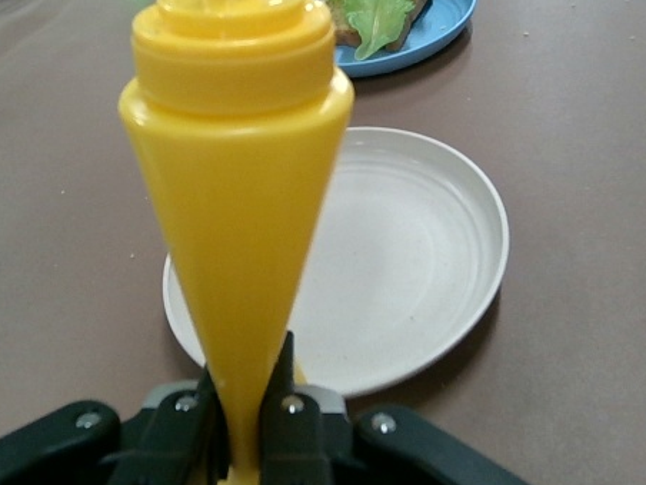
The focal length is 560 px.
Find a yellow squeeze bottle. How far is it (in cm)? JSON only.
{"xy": [235, 109], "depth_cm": 8.9}
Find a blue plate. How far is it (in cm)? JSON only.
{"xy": [440, 35], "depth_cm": 49.8}
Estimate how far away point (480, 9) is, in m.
0.53
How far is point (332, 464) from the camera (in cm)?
9.8
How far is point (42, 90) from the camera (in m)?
0.64
